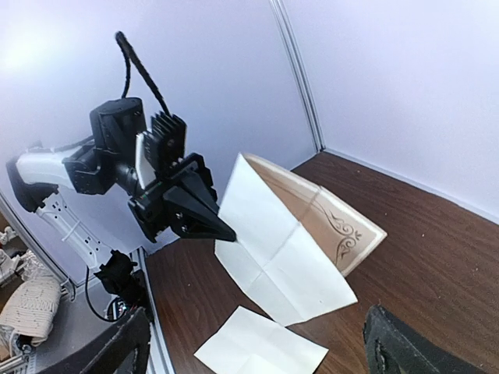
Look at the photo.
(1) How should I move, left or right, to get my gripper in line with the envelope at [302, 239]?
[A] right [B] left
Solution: A
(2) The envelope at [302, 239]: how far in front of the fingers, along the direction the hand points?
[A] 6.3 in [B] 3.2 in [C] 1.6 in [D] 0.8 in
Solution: B
